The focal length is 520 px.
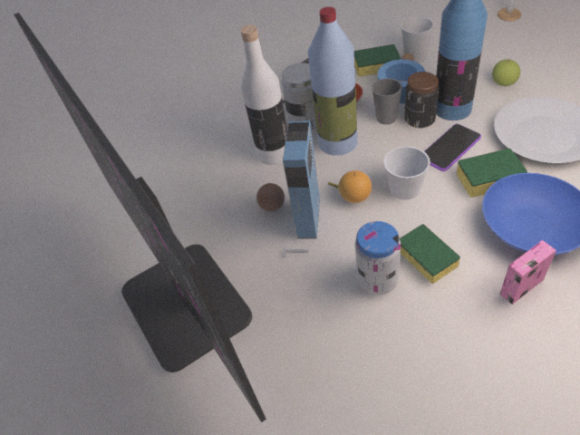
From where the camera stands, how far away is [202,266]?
977 mm

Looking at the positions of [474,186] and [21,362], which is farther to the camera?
[474,186]

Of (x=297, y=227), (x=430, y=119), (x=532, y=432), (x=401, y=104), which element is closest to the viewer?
(x=532, y=432)

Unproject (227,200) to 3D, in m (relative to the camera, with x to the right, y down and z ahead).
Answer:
(-0.129, -0.035, 1.094)

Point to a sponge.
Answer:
[374,59]

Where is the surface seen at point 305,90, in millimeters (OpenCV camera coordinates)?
(34, -273, 1119)

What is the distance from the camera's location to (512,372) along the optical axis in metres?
0.778

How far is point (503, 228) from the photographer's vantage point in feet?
3.105

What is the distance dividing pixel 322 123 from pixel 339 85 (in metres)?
0.106

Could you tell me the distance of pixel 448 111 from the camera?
1154 millimetres

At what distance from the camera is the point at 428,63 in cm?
132.1

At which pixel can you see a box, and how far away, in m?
(526,272), 0.791 m

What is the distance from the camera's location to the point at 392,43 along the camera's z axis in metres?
1.403

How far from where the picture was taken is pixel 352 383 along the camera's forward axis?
802 millimetres

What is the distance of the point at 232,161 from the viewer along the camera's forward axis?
3.842 ft

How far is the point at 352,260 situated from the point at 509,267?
27.3cm

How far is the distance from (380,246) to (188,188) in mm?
491

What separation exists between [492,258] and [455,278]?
0.267 feet

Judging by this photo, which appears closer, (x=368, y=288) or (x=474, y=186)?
(x=368, y=288)

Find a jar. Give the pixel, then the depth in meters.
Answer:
(377, 257), 0.816 meters
